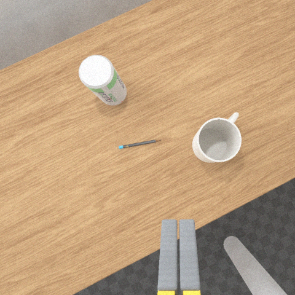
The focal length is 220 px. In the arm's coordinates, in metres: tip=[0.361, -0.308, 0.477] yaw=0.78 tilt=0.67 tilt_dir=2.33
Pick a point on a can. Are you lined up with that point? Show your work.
Can: pixel (102, 79)
Where the gripper would land if lowered vertically: (174, 179)
Error right in the picture ≈ -0.131 m
Error up in the picture ≈ 0.193 m
Picture right, in the arm's axes = (cos(yaw), sin(yaw)) = (cos(0.78), sin(0.78)) = (0.711, 0.703)
Picture up, in the arm's axes = (-sin(yaw), cos(yaw)) = (-0.703, 0.711)
Move = error right × picture right + error up × picture up = -0.131 × (0.711, 0.703) + 0.193 × (-0.703, 0.711) = (-0.229, 0.045) m
New position = tip + move = (0.361, -0.308) + (-0.229, 0.045) = (0.132, -0.263) m
Distance to move = √((-0.229)² + 0.045²) = 0.233 m
Lined up (within 0.02 m)? 0.233 ≥ 0.02, so no
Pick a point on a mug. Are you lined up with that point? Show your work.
Mug: pixel (217, 140)
Where the gripper would land if lowered vertically: (174, 179)
Error right in the picture ≈ 0.104 m
Error up in the picture ≈ 0.090 m
Picture right, in the arm's axes = (cos(yaw), sin(yaw)) = (cos(0.78), sin(0.78)) = (0.711, 0.703)
Picture up, in the arm's axes = (-sin(yaw), cos(yaw)) = (-0.703, 0.711)
Move = error right × picture right + error up × picture up = 0.104 × (0.711, 0.703) + 0.090 × (-0.703, 0.711) = (0.011, 0.137) m
New position = tip + move = (0.361, -0.308) + (0.011, 0.137) = (0.372, -0.171) m
Distance to move = √(0.011² + 0.137²) = 0.137 m
Lined up (within 0.02 m)? 0.137 ≥ 0.02, so no
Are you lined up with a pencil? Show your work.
Pencil: pixel (139, 143)
Where the gripper would land if lowered vertically: (174, 179)
Error right in the picture ≈ -0.082 m
Error up in the picture ≈ 0.083 m
Picture right, in the arm's axes = (cos(yaw), sin(yaw)) = (cos(0.78), sin(0.78)) = (0.711, 0.703)
Picture up, in the arm's axes = (-sin(yaw), cos(yaw)) = (-0.703, 0.711)
Move = error right × picture right + error up × picture up = -0.082 × (0.711, 0.703) + 0.083 × (-0.703, 0.711) = (-0.117, 0.001) m
New position = tip + move = (0.361, -0.308) + (-0.117, 0.001) = (0.244, -0.307) m
Distance to move = √((-0.117)² + 0.001²) = 0.117 m
Lined up (within 0.02 m)? 0.117 ≥ 0.02, so no
